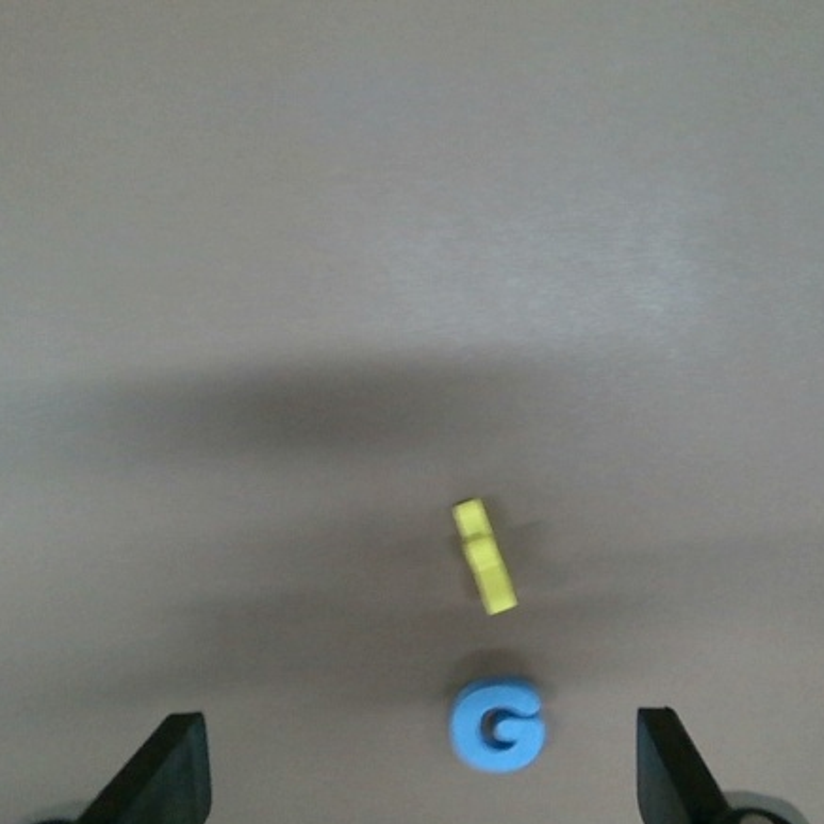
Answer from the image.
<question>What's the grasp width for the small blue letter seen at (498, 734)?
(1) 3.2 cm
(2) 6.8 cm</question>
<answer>1</answer>
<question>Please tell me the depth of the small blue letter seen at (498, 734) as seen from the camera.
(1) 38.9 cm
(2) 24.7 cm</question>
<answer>2</answer>
